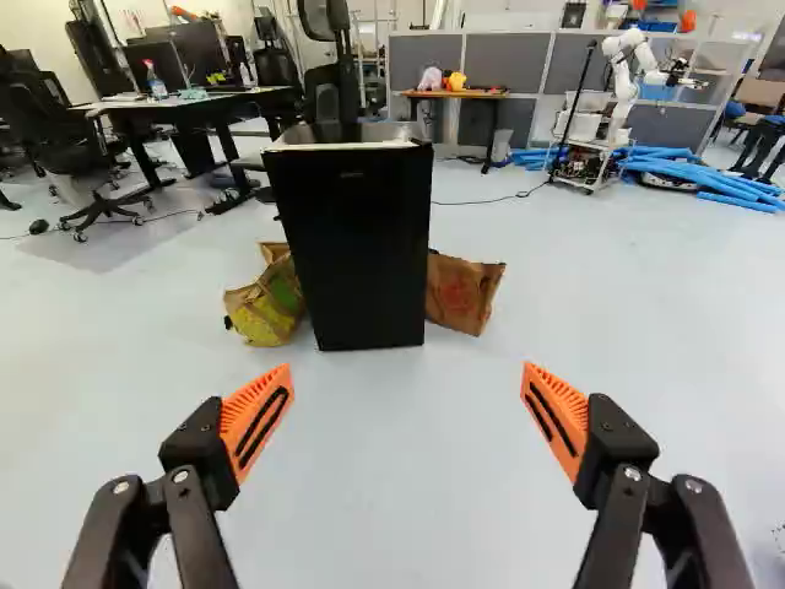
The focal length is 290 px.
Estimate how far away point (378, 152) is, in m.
0.787
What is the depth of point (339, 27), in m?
1.070
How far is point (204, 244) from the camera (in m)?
2.014
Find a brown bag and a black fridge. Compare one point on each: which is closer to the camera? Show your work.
Brown bag: pixel (464, 296), depth ~ 131.3 cm
Black fridge: pixel (355, 246), depth ~ 95.7 cm
Comparison: 95.7 < 131.3
Closer: black fridge
